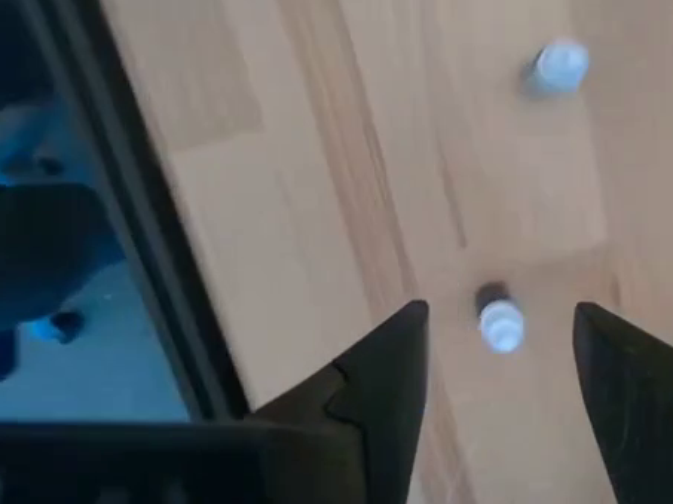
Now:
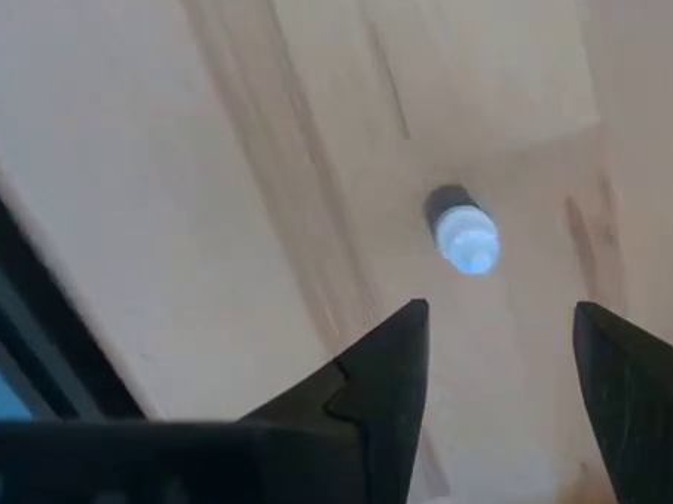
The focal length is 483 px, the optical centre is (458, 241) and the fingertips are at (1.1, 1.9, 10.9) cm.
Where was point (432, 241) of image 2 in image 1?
[478, 322]
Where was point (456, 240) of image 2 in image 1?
[493, 324]
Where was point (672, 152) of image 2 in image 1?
[669, 264]
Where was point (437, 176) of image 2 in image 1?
[485, 274]
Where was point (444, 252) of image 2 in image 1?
[484, 332]
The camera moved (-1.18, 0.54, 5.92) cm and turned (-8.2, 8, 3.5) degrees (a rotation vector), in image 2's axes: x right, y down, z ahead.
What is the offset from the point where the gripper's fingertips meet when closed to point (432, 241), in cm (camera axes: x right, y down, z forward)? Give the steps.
Match in image 1: (478, 322)
Lens distortion: small
With the camera's turn undone = (478, 322) rotated by (8.2, -8, -3.5) degrees = (413, 253)
Parallax in x = 413 − 432 = -19 px
Pixels from centre = 413 − 458 = -45 px
Depth = (focal length × move right − pixels from centre × move ahead) / parallax = (483 × (-1.18) − (-45) × 5.92) / (-19) = (-569.94 − (-266.4)) / (-19) = -303.54 / (-19) = 16.0 cm
Right of the camera = (x − centre x) × depth / focal length = (432 − 458) × 16.0 / 483 = -0.9 cm
Down from the camera = (y − centre y) × depth / focal length = (241 − 241) × 16.0 / 483 = 0.0 cm
From the fingertips = (right, down, depth) − fingertips = (-0.9, 0.0, 16.0) − (1.1, 1.9, 10.9) = (-2.0, -1.9, 5.1) cm
Between the fingers? no
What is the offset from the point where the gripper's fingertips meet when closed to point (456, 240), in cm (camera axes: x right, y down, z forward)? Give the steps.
Match in image 1: (493, 324)
Lens distortion: small
With the camera's turn undone = (493, 324) rotated by (8.2, -8, -3.5) degrees = (428, 254)
Parallax in x = 428 − 456 = -28 px
Pixels from centre = 428 − 458 = -30 px
Depth = (focal length × move right − pixels from centre × move ahead) / parallax = (483 × (-1.18) − (-30) × 5.92) / (-28) = (-569.94 − (-177.6)) / (-28) = -392.34 / (-28) = 14.0 cm
Right of the camera = (x − centre x) × depth / focal length = (456 − 458) × 14.0 / 483 = -0.1 cm
Down from the camera = (y − centre y) × depth / focal length = (240 − 241) × 14.0 / 483 = 0.0 cm
From the fingertips = (right, down, depth) − fingertips = (-0.1, 0.0, 14.0) − (1.1, 1.9, 10.9) = (-1.2, -1.9, 3.1) cm
Between the fingers? no
